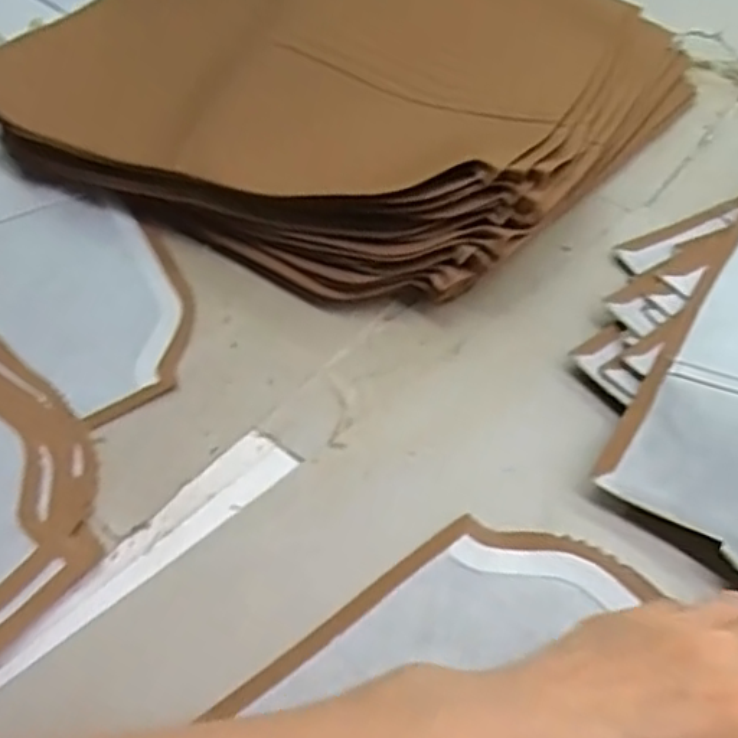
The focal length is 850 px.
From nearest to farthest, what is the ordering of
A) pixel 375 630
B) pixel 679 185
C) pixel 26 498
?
pixel 375 630, pixel 26 498, pixel 679 185

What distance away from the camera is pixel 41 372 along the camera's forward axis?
47.5 cm

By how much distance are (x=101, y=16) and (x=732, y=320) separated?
1.725 ft

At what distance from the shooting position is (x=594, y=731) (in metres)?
0.243

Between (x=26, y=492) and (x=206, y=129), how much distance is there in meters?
0.254

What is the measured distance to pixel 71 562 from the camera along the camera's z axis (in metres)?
0.386

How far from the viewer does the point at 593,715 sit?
0.246 meters

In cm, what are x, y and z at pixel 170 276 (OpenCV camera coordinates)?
(-12.0, -5.6, 50.9)

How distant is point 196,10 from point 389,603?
464 mm

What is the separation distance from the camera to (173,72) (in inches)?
22.30

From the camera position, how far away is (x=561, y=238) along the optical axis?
51.6cm

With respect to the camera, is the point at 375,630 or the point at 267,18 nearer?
the point at 375,630

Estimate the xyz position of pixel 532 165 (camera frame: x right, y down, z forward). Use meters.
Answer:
(0.090, -0.112, 0.460)

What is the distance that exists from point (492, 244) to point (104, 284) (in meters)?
0.233

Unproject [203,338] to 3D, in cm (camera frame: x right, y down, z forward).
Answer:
(-9.4, -1.8, 47.9)

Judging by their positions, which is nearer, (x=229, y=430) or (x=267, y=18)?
(x=229, y=430)

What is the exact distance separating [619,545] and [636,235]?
211 mm

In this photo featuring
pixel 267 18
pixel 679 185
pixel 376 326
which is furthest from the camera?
pixel 267 18

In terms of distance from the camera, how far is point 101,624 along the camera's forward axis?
1.208ft

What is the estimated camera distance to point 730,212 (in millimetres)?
502

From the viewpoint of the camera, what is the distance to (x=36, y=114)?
55.8 centimetres

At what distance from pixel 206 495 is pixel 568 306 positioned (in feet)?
0.731

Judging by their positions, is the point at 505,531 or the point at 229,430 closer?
the point at 505,531
